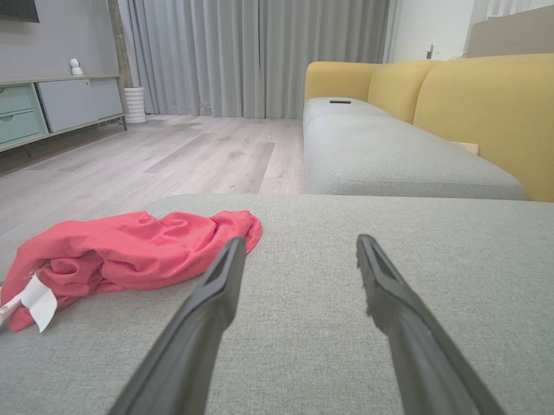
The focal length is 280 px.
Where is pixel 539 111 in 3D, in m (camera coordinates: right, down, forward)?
(0.741, -0.274, 0.724)

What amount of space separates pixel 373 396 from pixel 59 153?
264.4 cm

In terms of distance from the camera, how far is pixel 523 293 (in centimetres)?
26.0

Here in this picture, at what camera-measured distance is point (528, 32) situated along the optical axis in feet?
3.757

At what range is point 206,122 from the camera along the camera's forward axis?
11.559 feet

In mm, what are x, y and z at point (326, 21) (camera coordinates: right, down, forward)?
(602, -2240, 3394)

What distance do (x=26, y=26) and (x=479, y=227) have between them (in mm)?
3193

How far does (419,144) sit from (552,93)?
367 millimetres

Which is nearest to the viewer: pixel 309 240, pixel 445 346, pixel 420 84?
pixel 445 346

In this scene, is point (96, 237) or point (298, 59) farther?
point (298, 59)

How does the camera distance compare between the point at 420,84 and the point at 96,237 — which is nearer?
the point at 96,237

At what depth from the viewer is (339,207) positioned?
45.7cm

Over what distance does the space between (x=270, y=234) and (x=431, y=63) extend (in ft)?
5.835

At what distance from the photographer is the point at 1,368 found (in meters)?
0.229

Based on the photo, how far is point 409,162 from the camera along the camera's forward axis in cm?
77.1

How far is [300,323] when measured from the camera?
24.6cm

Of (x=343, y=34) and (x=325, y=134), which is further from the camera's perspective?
(x=343, y=34)

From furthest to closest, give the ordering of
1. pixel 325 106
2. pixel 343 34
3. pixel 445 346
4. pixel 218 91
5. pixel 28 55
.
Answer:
pixel 218 91 → pixel 343 34 → pixel 28 55 → pixel 325 106 → pixel 445 346

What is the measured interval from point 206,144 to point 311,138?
135.6cm

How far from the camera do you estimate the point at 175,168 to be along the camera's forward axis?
186.6 cm

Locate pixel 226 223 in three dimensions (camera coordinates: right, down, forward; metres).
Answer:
(-0.061, 0.020, 0.353)

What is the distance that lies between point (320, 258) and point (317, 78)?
2875 mm

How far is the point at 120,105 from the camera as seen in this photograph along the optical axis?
2.825 meters
